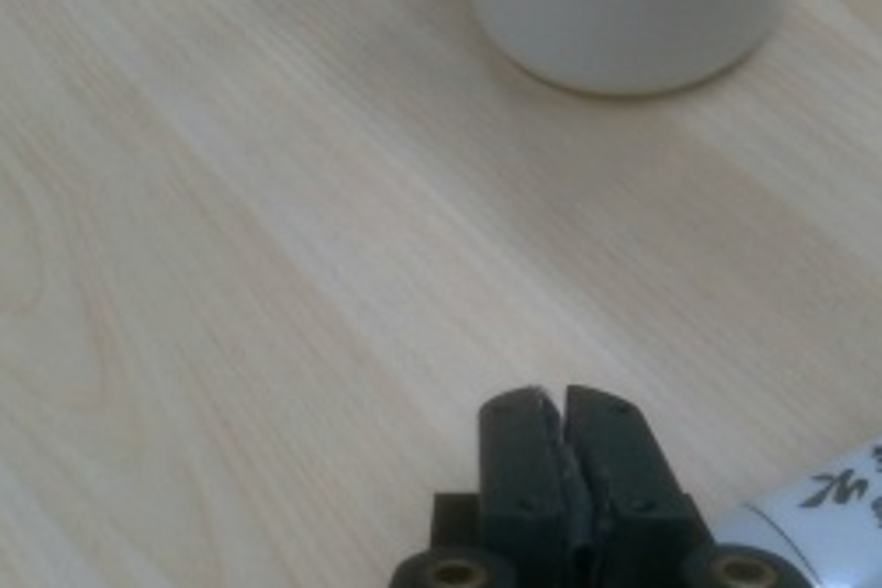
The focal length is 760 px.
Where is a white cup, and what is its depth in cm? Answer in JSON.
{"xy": [610, 36], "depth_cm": 14.7}
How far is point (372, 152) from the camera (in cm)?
16.5
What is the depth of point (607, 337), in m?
0.142
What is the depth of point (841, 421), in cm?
13.1
